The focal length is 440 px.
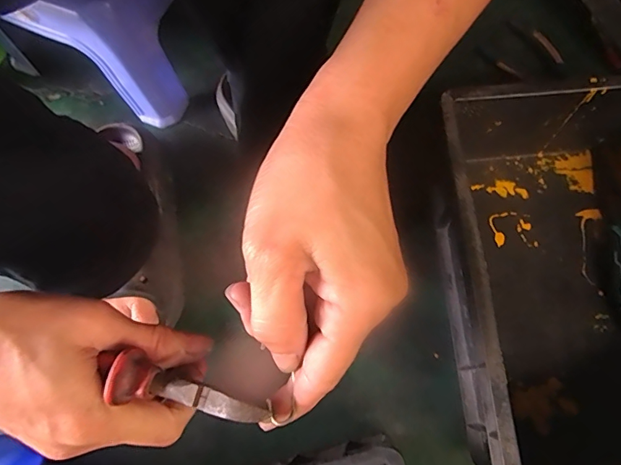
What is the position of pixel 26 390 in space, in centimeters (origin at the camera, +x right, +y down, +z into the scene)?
(-11.4, 6.5, 19.2)

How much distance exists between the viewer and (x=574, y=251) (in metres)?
0.451

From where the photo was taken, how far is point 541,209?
0.466 m

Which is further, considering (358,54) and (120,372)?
(120,372)

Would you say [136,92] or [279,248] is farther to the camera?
[136,92]

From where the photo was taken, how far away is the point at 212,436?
448 millimetres

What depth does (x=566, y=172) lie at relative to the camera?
1.555 feet

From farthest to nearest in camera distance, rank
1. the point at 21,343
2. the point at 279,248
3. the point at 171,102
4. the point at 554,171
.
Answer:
the point at 171,102, the point at 554,171, the point at 21,343, the point at 279,248

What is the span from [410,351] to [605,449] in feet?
0.652

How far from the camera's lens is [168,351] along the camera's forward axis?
0.732 feet

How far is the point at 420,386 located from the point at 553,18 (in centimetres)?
47.9

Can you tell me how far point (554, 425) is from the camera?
0.392m

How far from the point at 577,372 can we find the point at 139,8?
1.845 ft

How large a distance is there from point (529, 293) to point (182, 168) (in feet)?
1.337

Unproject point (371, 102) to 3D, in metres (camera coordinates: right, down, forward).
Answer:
(0.024, -0.048, 0.166)

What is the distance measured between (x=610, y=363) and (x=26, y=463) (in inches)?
22.50

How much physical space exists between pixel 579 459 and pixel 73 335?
424mm

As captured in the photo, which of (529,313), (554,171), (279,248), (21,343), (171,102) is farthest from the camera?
(171,102)

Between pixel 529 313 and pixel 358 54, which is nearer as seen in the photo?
pixel 358 54

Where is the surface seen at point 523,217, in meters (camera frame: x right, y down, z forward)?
(0.235, -0.016, 0.463)

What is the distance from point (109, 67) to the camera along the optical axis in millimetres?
495

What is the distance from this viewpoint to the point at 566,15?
1.719 feet

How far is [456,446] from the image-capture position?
0.408m
